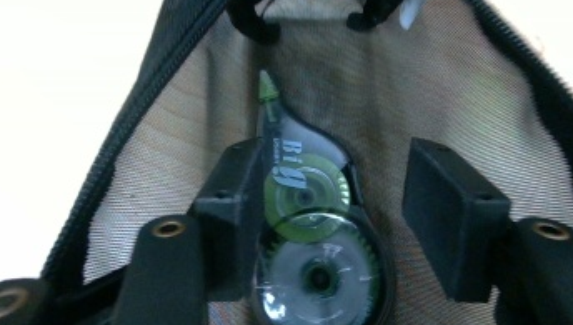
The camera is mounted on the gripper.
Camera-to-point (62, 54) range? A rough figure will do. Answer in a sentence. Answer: The camera sees point (62, 54) at a depth of 0.16 meters.
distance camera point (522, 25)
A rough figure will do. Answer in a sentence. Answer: The camera sees point (522, 25) at a depth of 0.15 meters.
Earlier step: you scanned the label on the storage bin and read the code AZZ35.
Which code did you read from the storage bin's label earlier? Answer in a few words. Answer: AZZ35
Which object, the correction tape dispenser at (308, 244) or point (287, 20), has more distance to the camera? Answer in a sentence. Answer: Of the correction tape dispenser at (308, 244) and point (287, 20), the one farther from the camera is point (287, 20).
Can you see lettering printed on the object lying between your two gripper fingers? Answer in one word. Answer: Yes
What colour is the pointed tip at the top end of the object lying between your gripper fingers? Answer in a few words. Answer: Green
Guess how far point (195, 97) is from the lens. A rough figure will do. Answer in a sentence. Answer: Along the camera's viewing axis, point (195, 97) is 0.15 meters out.
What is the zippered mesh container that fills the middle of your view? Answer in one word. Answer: Pouch
